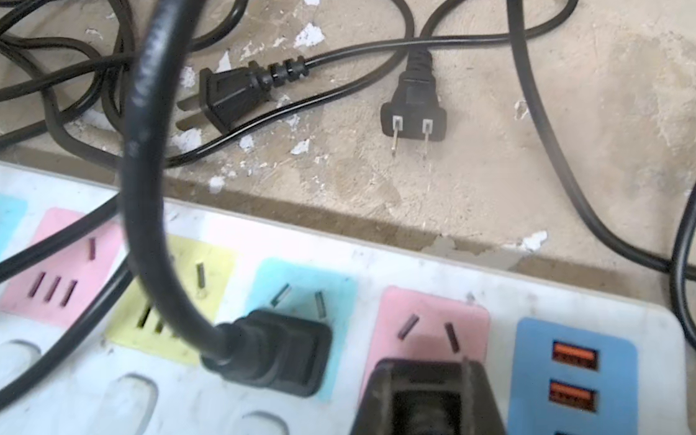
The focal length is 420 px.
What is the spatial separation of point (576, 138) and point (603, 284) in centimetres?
5.7

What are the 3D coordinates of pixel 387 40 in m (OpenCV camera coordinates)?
(0.020, -0.080, 0.193)

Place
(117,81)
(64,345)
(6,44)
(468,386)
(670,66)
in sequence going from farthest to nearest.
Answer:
1. (6,44)
2. (117,81)
3. (670,66)
4. (64,345)
5. (468,386)

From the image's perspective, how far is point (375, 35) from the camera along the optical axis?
20.1 cm

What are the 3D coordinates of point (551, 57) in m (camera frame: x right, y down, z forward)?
(0.096, -0.070, 0.177)

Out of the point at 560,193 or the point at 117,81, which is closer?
the point at 560,193

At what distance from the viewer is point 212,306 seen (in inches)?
5.80

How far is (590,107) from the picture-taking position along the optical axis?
6.54 inches

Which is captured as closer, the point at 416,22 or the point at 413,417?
the point at 413,417

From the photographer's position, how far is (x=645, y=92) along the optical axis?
16.2 cm

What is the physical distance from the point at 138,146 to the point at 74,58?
22.5 cm

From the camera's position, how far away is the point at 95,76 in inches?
8.73

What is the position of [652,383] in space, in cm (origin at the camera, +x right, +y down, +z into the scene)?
(8.5, 4.3, 11.2)

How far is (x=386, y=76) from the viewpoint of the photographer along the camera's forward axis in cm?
19.3

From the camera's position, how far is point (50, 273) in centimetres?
16.3

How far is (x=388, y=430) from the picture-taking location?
0.262 feet

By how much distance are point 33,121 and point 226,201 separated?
11.4cm

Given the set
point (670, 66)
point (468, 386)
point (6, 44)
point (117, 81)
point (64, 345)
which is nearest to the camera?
point (468, 386)

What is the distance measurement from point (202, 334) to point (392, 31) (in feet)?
0.53

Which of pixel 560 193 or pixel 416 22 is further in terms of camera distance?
pixel 416 22

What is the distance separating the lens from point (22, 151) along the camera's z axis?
8.78 inches

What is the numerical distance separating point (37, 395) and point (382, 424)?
12.1cm
